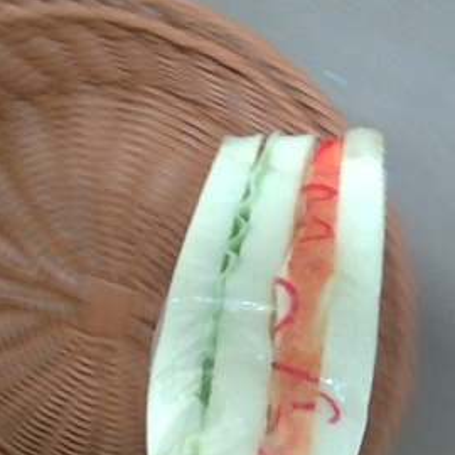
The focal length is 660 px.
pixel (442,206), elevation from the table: 0.0 in.
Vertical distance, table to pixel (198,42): 2.4 in.
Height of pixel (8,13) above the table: 2.2 in.
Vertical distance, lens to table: 13.1 in.
